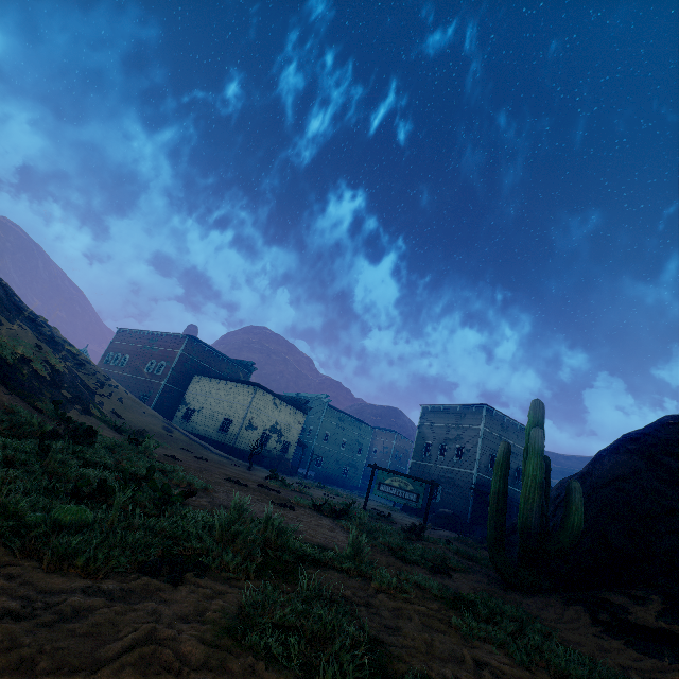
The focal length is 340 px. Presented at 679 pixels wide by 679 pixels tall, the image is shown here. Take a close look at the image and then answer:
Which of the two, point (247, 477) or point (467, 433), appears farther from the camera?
point (467, 433)

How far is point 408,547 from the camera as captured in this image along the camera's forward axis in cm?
777

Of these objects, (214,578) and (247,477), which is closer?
(214,578)

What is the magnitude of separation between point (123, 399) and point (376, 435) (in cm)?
5983

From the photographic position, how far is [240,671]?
1.86 m

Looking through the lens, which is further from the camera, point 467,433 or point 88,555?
point 467,433

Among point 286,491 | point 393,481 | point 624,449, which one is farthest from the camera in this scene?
point 393,481

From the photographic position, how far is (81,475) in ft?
15.2

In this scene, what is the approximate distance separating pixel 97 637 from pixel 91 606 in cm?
25

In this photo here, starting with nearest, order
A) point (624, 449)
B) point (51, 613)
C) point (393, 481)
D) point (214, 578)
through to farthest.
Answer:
1. point (51, 613)
2. point (214, 578)
3. point (624, 449)
4. point (393, 481)

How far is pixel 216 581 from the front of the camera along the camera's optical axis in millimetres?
2938

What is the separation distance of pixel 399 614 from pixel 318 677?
2.02 metres

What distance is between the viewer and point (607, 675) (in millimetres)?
3494

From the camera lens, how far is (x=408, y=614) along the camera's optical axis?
3.70 metres

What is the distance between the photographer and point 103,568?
8.09ft

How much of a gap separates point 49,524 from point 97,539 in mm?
361

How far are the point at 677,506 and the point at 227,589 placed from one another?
30.8 ft

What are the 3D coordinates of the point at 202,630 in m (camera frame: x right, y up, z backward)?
(-0.85, -1.80, -2.10)

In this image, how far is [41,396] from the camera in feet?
38.5

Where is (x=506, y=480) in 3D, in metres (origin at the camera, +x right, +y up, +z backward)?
(3.88, -3.27, -7.89)

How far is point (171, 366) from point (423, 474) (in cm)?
3015

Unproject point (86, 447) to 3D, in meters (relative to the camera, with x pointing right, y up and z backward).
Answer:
(-5.17, -2.20, -6.93)

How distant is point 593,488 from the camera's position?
916 cm
